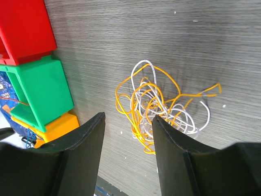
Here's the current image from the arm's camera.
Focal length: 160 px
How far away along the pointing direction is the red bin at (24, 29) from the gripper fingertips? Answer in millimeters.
145 mm
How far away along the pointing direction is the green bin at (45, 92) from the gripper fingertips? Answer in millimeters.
101 mm
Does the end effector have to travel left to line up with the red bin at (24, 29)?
yes
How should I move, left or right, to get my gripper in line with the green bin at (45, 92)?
left
